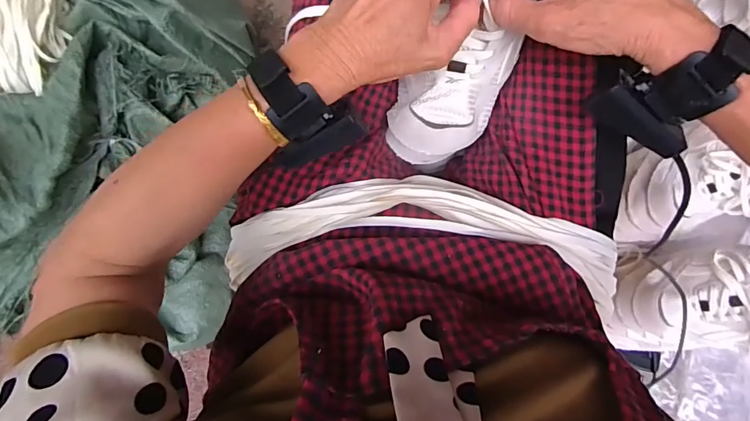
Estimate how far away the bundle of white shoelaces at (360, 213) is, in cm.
37.9
